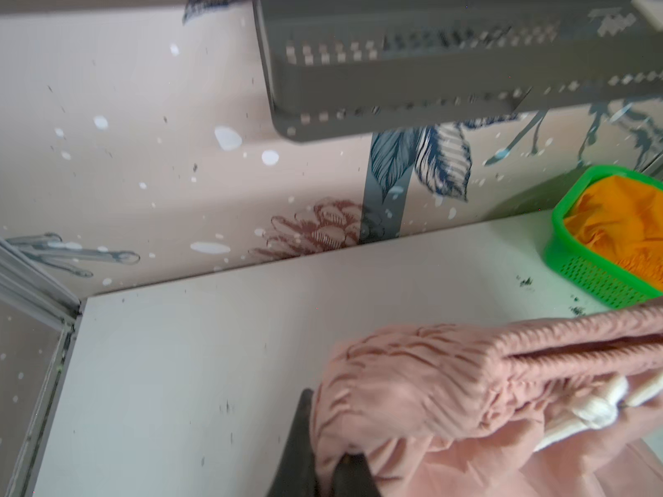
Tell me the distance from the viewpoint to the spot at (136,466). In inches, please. 13.8 inches.
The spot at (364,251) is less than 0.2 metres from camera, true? No.
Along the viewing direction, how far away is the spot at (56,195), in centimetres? 34.4 centimetres.
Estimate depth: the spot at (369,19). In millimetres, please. 252 millimetres.
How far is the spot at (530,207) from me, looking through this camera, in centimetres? 64.5 centimetres.
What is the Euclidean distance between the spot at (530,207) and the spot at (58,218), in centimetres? 86.8 centimetres.
